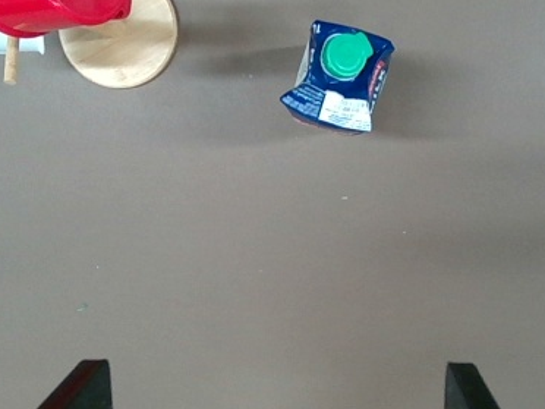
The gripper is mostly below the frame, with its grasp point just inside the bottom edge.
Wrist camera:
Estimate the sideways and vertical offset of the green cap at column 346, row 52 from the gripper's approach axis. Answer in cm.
right: 3.3cm, up: 13.3cm
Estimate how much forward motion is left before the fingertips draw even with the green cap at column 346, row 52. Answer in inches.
10.0in
